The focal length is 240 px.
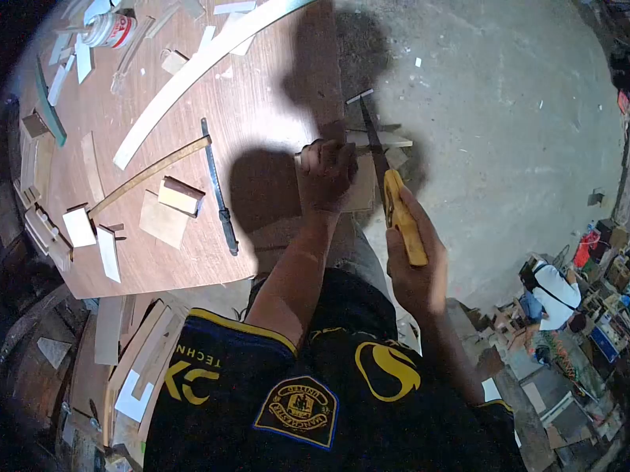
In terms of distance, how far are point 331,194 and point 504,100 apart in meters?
1.480

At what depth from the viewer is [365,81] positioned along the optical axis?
982mm

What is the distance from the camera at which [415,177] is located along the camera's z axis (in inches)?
49.43

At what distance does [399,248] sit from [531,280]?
239.3 cm

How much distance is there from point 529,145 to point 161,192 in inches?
81.85

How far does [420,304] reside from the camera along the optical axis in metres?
0.241

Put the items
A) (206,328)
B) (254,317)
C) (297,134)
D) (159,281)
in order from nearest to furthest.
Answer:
(206,328)
(254,317)
(297,134)
(159,281)

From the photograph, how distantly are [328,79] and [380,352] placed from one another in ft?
1.465

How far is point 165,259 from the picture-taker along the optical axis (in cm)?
56.7

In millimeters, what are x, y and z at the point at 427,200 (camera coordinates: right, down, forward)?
(672, -222, 1336)

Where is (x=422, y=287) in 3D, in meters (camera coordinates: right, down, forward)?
(0.114, 0.056, 0.237)

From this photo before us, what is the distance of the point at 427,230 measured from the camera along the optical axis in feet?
0.826

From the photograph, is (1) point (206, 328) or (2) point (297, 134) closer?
(1) point (206, 328)

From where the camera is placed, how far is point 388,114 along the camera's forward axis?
3.484 ft

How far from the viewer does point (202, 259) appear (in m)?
0.566

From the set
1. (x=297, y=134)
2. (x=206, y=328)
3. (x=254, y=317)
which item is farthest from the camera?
(x=297, y=134)

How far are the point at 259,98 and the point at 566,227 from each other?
314.9 cm

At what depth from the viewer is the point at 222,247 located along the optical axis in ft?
1.796

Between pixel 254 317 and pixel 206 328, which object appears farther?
pixel 254 317

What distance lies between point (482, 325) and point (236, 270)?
2.724 meters

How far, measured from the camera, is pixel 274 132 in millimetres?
428

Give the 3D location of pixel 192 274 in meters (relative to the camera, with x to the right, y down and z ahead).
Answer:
(-0.334, 0.099, 0.589)
